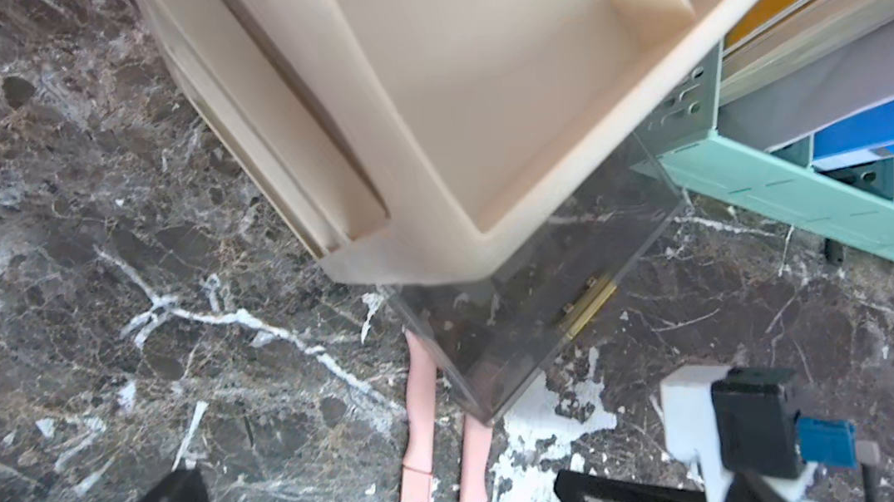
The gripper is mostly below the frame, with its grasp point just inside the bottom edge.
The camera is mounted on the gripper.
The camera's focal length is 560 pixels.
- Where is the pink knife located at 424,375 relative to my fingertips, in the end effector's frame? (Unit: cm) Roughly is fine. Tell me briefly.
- You'd move 2 centimeters left, 18 centimeters down and 21 centimeters forward.
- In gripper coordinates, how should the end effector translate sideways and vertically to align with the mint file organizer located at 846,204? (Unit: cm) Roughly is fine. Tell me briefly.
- Move the gripper 28 centimeters right and 11 centimeters down.
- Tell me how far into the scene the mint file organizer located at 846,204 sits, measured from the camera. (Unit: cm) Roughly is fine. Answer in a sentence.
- From the lens, the mint file organizer located at 846,204 is about 41 centimeters away.
